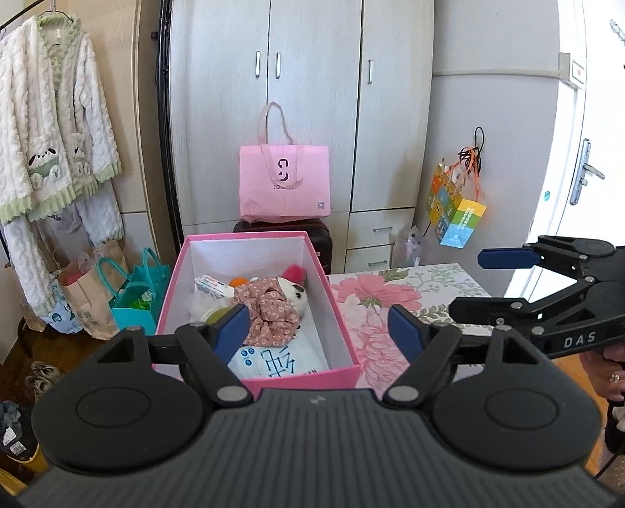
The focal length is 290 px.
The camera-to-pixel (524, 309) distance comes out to 0.129 m.
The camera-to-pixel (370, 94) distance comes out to 1.024 m.
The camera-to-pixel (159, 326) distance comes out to 0.271 m.
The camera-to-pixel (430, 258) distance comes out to 1.253 m.
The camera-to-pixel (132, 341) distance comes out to 0.077 m.
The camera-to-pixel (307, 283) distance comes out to 0.479 m.
